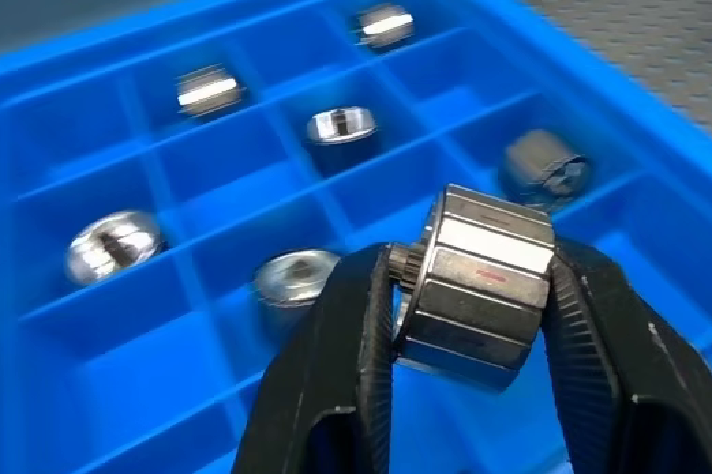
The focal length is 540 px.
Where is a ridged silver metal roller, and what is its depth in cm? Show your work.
Pixel: (472, 281)
Opposite edges: (441, 373), (490, 196)
Size in pixels = √((490 - 441)² + (373 - 196)²) = 184 px
Real size ≈ 3.2 cm
Distance from the camera = focal length × real size / size in pixels = 540 × 3.2 / 184 = 9.4 cm
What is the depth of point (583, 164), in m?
0.206
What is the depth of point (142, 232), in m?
0.198
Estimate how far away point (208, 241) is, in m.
0.183
